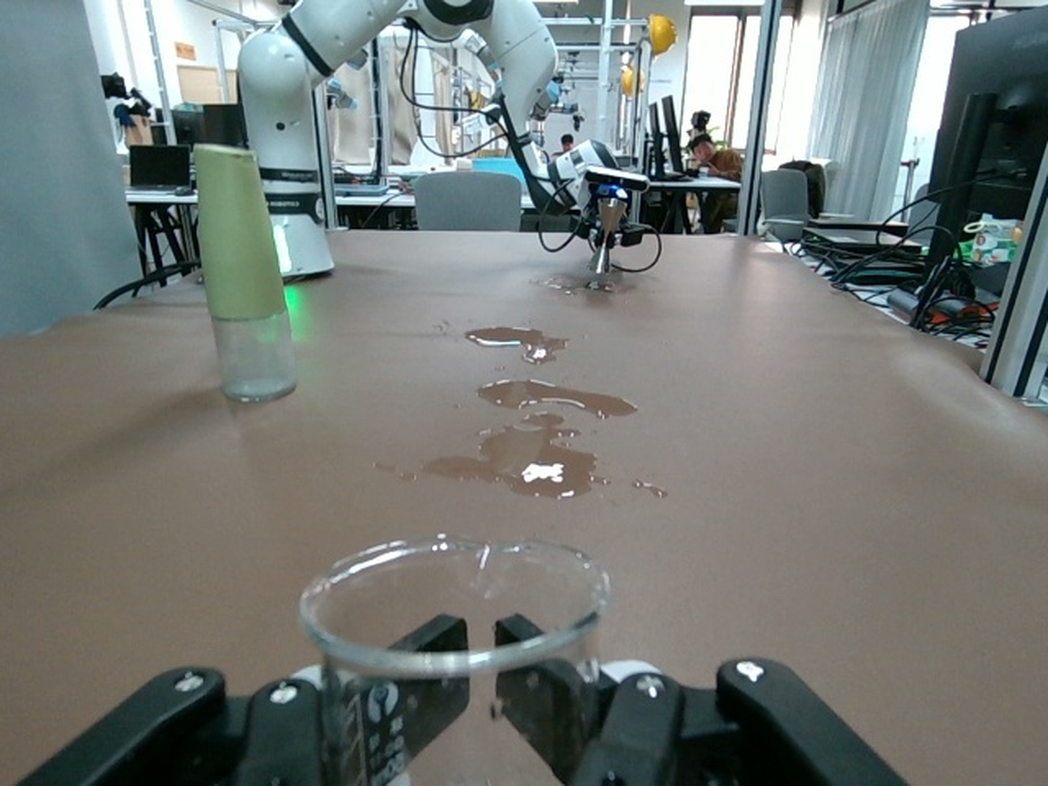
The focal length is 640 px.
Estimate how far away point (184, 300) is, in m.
1.01
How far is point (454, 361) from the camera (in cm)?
75.0
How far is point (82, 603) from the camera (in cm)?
35.5
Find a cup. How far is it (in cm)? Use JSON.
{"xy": [460, 670], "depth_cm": 10.4}
